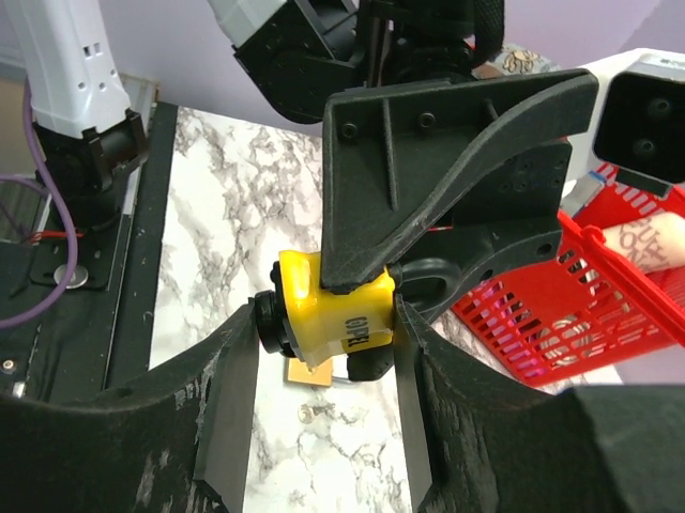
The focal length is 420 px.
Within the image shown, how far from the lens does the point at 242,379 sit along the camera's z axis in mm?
113

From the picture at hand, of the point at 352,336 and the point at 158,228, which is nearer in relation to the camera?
the point at 352,336

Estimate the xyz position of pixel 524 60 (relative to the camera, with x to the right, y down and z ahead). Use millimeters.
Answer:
(255, -282, 590)

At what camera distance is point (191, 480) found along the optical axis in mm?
77

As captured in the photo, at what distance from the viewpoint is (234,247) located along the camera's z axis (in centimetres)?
53.9

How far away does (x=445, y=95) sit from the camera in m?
0.156

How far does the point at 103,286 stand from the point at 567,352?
534 mm

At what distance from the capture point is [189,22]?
0.595 metres

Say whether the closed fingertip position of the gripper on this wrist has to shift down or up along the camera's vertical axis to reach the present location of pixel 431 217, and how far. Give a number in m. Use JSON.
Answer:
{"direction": "up", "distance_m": 0.033}

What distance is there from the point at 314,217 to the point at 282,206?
0.050 meters

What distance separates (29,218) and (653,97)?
0.551 m

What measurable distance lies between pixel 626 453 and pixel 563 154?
0.571 feet

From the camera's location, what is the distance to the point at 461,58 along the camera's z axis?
8.45 inches

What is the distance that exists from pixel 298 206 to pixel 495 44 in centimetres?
44.3

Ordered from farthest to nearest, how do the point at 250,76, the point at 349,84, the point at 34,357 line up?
the point at 34,357 → the point at 250,76 → the point at 349,84

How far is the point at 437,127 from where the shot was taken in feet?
0.539

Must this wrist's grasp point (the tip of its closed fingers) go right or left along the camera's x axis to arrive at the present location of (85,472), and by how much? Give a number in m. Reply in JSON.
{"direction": "left", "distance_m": 0.026}

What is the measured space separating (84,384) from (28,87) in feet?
0.870

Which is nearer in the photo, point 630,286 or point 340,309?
point 340,309

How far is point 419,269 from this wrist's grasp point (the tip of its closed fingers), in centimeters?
4.0

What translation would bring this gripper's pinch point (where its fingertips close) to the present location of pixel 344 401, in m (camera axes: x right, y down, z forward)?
(0.005, 0.141, 0.322)

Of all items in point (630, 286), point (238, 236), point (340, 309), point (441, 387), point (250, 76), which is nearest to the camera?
point (441, 387)

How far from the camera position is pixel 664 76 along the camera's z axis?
16.0 centimetres

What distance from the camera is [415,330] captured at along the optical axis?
0.374ft

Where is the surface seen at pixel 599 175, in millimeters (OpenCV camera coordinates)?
(385, -126, 629)

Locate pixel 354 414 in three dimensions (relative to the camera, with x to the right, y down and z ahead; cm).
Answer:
(1.1, 17.3, 46.8)

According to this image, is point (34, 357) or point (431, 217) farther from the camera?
point (34, 357)
